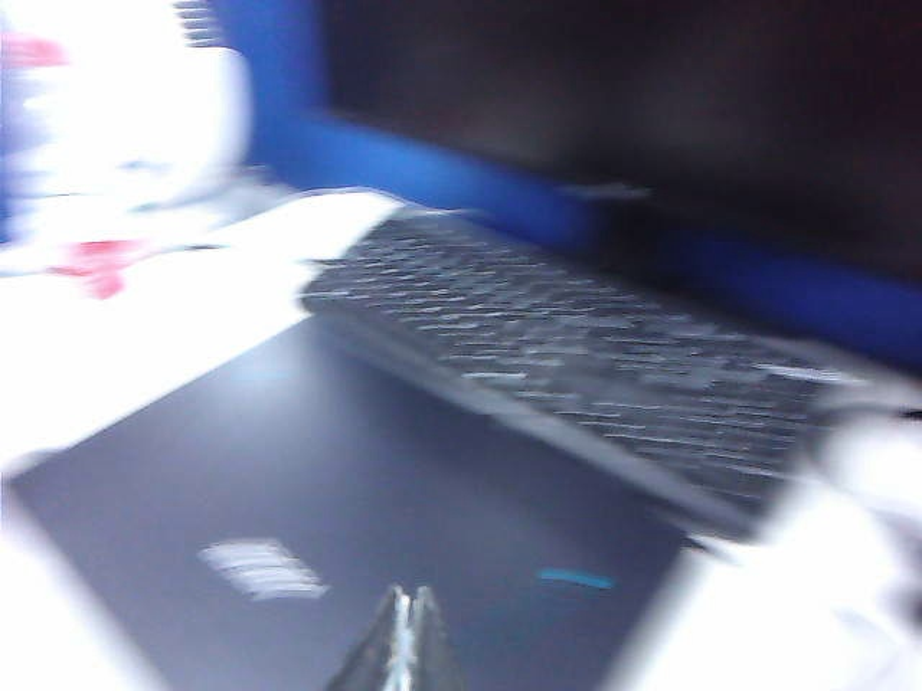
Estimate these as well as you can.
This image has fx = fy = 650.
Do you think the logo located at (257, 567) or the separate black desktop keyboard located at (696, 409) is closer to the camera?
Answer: the logo
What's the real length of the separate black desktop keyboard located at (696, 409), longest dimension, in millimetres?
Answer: It measures roughly 394 mm.
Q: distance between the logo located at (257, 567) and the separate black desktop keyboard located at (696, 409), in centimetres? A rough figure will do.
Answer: I get 29 cm.
